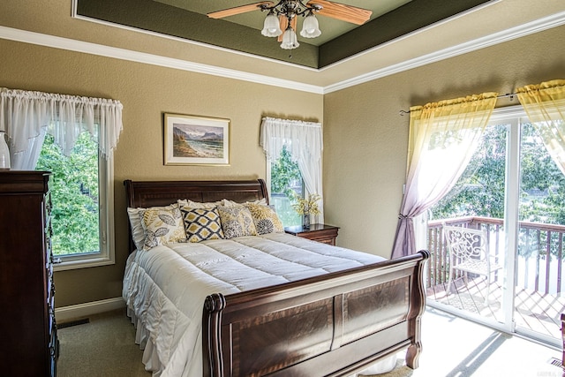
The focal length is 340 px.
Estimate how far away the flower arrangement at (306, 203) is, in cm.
461.3
